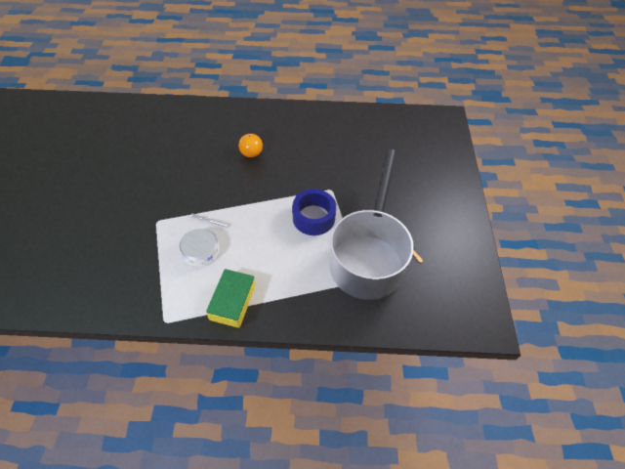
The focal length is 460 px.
What's the depth to the spot at pixel (350, 226)? Answer: About 103.4 centimetres
What's the depth to the pot at (371, 247)? Answer: About 106.3 centimetres
What's the depth to the can at (199, 247)? Answer: About 101.4 centimetres
What's the depth to the spot at pixel (440, 60)? Answer: About 253.3 centimetres
What's the depth to the sponge at (230, 298)? Answer: About 94.0 centimetres
What's the depth to the spot at pixel (229, 355)? Answer: About 155.8 centimetres
